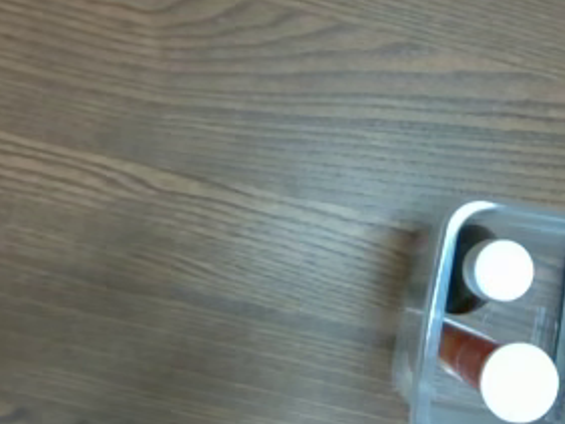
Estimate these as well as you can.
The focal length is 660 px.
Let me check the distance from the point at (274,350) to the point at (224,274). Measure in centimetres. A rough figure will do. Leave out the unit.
6
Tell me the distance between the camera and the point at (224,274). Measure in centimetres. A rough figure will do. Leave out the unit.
41
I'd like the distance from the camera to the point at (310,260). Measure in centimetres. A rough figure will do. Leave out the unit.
42
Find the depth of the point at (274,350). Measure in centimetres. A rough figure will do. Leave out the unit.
41
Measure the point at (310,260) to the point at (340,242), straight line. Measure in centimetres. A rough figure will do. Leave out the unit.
2
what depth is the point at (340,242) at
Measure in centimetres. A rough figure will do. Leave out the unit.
42
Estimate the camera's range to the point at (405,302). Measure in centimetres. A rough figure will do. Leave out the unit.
42
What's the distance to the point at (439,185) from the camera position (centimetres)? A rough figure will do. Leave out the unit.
43
